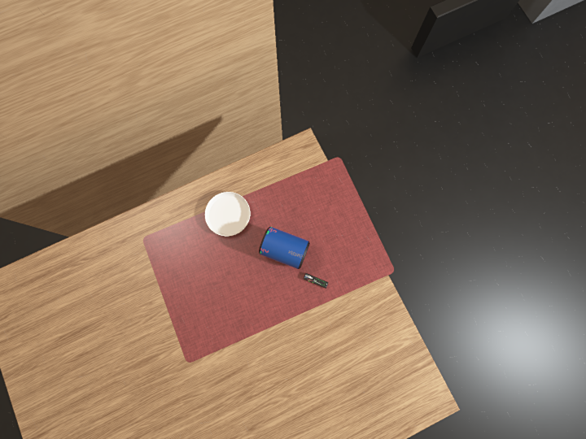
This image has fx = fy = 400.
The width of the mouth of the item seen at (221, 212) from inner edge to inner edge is 114 millimetres.
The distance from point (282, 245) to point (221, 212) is 200 millimetres.
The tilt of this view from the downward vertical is 12 deg.
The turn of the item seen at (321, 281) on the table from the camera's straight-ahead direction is 67 deg.
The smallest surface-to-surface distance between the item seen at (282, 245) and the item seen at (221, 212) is 57 millimetres.
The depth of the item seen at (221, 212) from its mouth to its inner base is 15 millimetres.
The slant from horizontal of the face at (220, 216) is 0 deg.
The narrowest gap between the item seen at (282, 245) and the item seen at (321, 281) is 20 millimetres.
